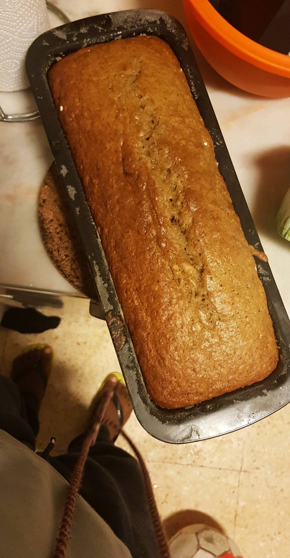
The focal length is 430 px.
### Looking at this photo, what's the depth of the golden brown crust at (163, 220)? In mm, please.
Maybe 294 mm.

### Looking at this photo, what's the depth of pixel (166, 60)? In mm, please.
Maybe 318 mm.

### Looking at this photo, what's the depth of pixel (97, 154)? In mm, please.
Maybe 305 mm.

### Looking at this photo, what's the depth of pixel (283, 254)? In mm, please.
Maybe 361 mm.

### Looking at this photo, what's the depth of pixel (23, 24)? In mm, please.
Maybe 303 mm.

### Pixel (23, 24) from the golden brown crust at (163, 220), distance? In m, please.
I'd say 0.169 m.

